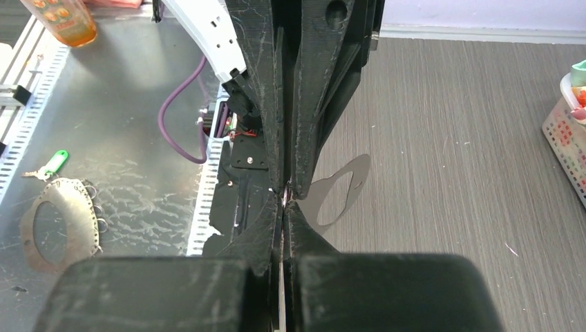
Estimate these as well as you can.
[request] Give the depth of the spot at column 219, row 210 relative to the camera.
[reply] 0.486 meters
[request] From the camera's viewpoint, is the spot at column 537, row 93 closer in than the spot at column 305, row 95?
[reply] No
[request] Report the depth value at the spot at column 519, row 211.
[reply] 0.479 meters
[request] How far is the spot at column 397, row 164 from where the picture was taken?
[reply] 0.514 meters
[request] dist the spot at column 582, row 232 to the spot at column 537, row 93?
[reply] 0.264 meters
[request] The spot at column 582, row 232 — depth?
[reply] 0.464 meters
